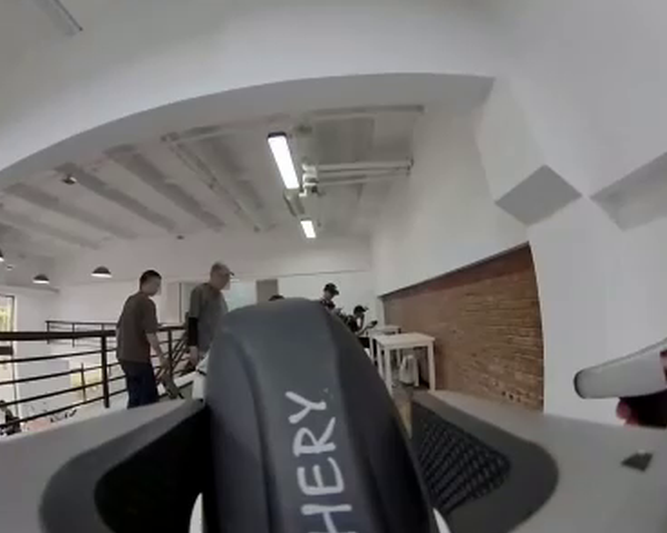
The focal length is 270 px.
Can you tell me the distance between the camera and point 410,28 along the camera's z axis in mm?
1060

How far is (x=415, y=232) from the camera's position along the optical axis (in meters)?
3.131

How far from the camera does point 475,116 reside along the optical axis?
1.272 m

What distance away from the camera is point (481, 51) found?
1043mm

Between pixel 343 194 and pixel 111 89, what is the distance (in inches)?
140.97

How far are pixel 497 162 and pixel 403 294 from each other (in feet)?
10.607

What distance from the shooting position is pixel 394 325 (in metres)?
4.881

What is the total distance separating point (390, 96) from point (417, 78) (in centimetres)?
15.4

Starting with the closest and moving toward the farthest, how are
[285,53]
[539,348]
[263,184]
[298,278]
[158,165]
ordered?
[285,53], [539,348], [158,165], [263,184], [298,278]

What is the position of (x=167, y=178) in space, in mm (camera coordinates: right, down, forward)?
(-2573, -1409, 3701)

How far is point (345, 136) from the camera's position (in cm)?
304.2

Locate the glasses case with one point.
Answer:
[310, 506]

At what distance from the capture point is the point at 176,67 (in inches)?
41.62

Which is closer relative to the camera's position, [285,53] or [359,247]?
[285,53]

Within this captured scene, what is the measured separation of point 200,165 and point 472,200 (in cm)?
320.6

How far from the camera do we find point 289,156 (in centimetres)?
271.2

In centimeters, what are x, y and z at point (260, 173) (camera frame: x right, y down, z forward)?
(-107.7, -141.3, 387.2)

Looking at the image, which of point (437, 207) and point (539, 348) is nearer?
point (539, 348)
